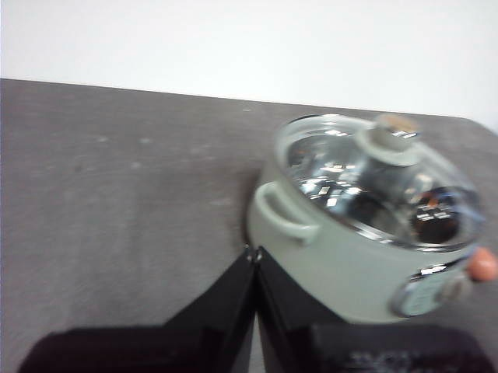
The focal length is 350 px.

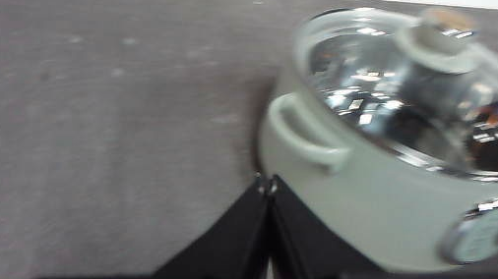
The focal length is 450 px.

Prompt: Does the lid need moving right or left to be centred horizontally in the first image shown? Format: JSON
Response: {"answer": "left"}

